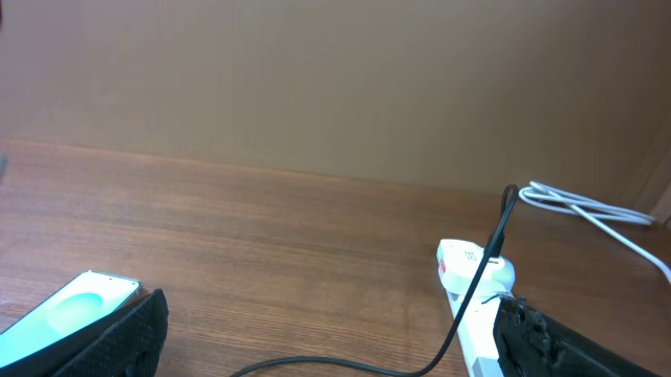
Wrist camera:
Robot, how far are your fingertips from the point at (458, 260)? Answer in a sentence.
The fingertips are 0.303 metres from the point at (458, 260).
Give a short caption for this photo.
Cables and white items on a table
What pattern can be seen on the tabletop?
It has a streaky brown wood grain.
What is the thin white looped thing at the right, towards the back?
A coiled cable
